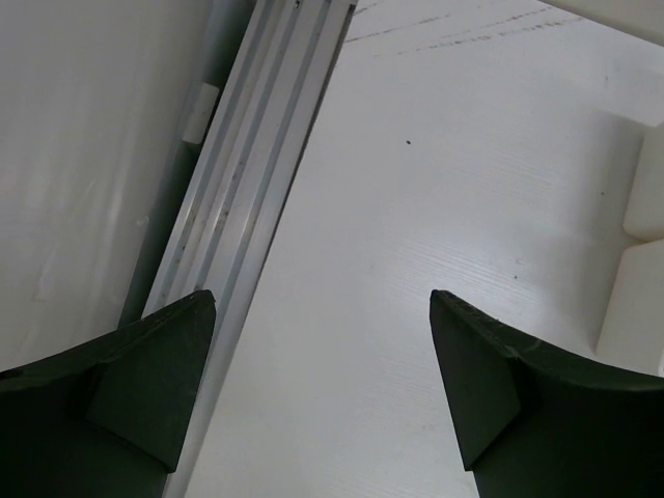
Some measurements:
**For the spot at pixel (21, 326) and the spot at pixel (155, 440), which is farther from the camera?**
The spot at pixel (21, 326)

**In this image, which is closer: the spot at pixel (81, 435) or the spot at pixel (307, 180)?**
The spot at pixel (81, 435)

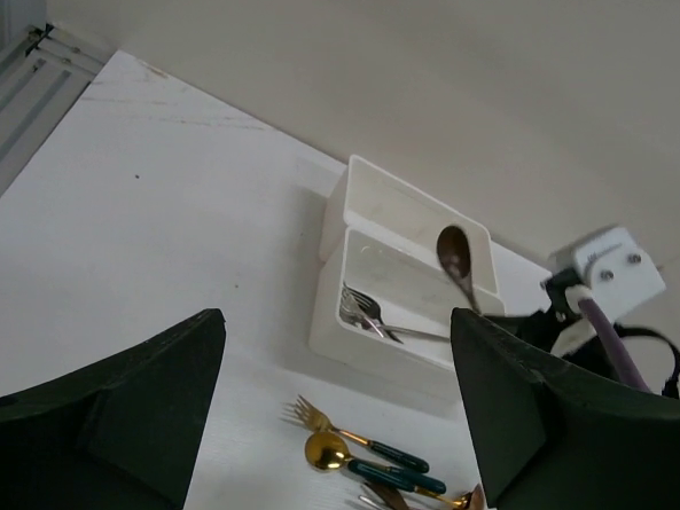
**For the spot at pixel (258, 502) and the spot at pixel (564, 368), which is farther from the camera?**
The spot at pixel (258, 502)

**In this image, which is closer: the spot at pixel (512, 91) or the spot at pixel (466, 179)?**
The spot at pixel (512, 91)

